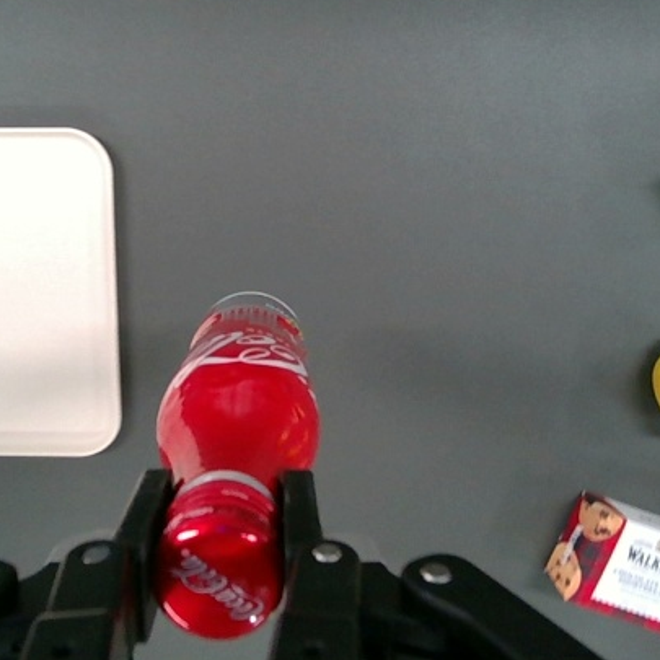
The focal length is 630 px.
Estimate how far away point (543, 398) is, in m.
0.529
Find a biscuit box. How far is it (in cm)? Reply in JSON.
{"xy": [629, 564], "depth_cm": 50.8}
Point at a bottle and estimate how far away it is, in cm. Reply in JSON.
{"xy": [238, 419], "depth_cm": 17.4}
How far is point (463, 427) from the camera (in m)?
0.532
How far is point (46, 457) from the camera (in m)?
0.534
